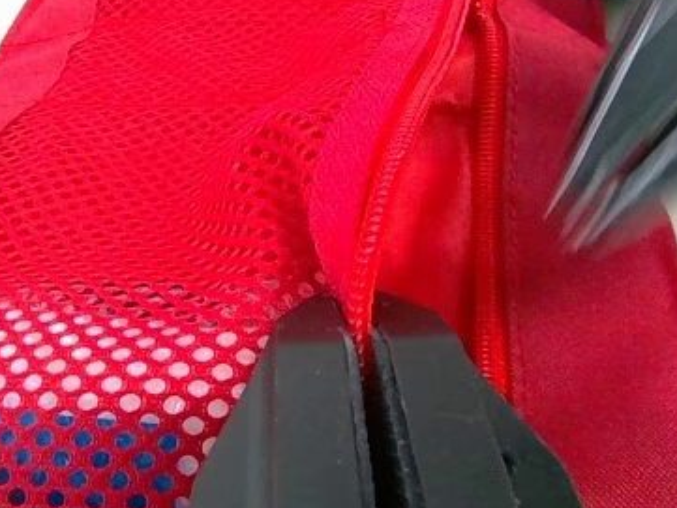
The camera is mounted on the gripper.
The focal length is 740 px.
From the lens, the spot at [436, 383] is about 3 inches away.
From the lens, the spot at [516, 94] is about 6 inches away.
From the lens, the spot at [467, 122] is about 5 inches away.
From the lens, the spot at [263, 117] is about 5 inches away.
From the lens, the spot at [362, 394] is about 3 inches away.
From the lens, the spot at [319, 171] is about 4 inches away.
